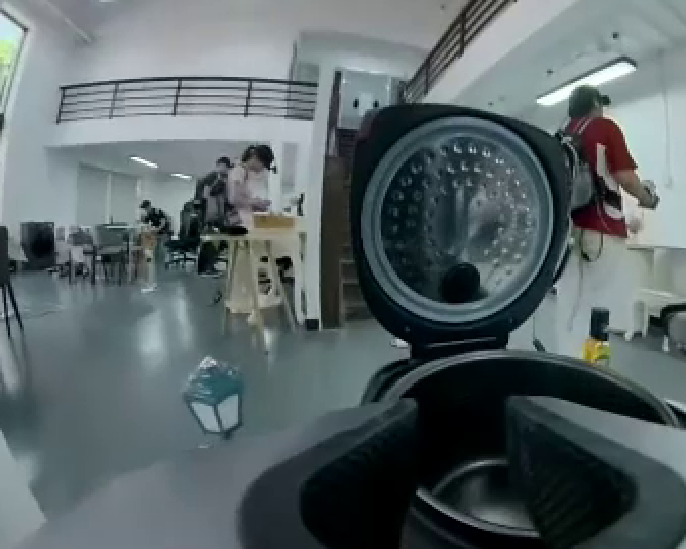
<question>Is the spot at pixel (372, 200) farther from the camera than the spot at pixel (578, 9)?</question>
<answer>No</answer>
<question>Is the spot at pixel (289, 29) farther from the camera than the spot at pixel (317, 156)?</question>
<answer>Yes</answer>
<question>Is the spot at pixel (204, 77) farther from the camera than the spot at pixel (321, 271)?</question>
<answer>Yes</answer>
<question>What's the z-distance of the spot at pixel (561, 243) from the camera? Report lengths in feet. No need to be exact.</question>
<answer>1 foot</answer>
